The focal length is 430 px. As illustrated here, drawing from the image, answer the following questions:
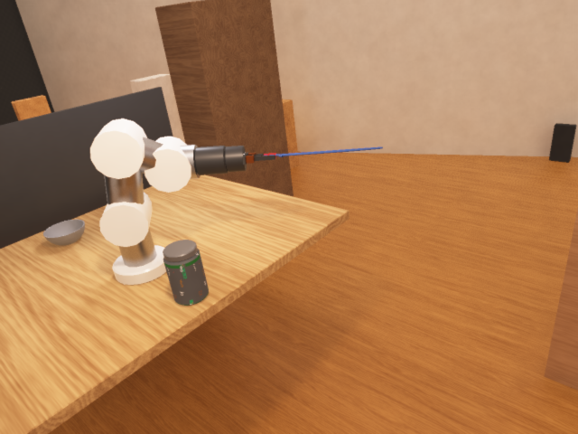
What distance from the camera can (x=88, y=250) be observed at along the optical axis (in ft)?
4.121

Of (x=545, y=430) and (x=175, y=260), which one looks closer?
(x=175, y=260)

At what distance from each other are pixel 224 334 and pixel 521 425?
112.6 centimetres

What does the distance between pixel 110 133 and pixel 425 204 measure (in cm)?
220.9

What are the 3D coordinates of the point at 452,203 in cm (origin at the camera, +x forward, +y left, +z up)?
(270.5, -101.9, 8.2)

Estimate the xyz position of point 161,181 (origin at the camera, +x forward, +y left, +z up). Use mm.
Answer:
(1024, 303, 84)

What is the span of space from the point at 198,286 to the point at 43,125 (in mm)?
888

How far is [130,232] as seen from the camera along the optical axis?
39.73 inches

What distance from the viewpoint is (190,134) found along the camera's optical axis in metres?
2.439

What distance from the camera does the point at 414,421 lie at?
4.517 feet

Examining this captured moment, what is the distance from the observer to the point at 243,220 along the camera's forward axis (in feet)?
4.322

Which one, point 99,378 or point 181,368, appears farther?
point 181,368

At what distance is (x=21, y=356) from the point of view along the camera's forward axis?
87.0 centimetres

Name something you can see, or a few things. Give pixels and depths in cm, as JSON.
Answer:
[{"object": "bowl", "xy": [65, 230], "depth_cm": 135.1}, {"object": "jar", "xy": [185, 272], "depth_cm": 91.7}]

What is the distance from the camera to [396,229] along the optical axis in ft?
8.197

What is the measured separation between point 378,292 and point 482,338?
48.1cm

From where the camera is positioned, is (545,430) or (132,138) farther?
(545,430)

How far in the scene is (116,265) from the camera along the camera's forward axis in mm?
1086
